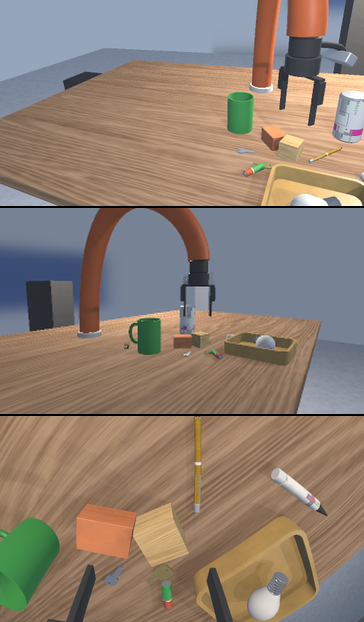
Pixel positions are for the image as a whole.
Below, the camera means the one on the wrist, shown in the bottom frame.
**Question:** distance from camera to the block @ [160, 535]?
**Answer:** Around 20cm.

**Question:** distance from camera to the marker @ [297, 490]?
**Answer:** Around 22cm.

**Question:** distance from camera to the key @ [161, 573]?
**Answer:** Around 27cm.

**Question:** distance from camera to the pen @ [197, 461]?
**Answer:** Around 20cm.

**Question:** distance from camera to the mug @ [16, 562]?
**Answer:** Around 15cm.

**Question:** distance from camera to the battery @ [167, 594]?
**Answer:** Around 27cm.

